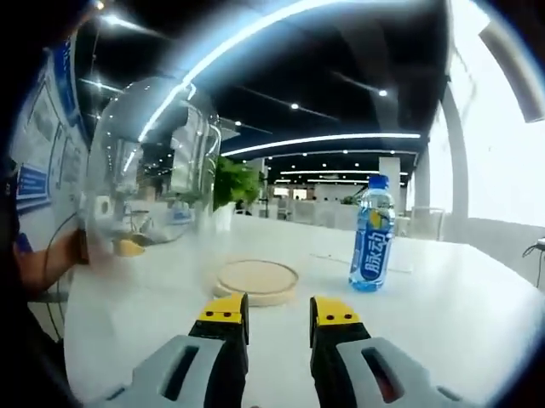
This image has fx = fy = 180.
Depth to the spot at [416, 117], please. (in centimetres) -> 244 cm
Is the spot at [292, 89] in excess of 590 cm from the lens? True or false? -> false
Depth estimate for the spot at [373, 74], please. (in centimetres) -> 186 cm
Tell me: the spot at [208, 81] or the spot at [370, 296], which is nearer the camera? -> the spot at [370, 296]
Of the two, the spot at [393, 173] and the spot at [277, 114], which is closest to the camera? -> the spot at [277, 114]
How long would a straight line from the spot at [370, 296] to the spot at [416, 117] be? (in centimetres) -> 389 cm
Roughly how far is the spot at [277, 114] from the spot at [373, 74] in the actual scene? (in centimetres) -> 210 cm
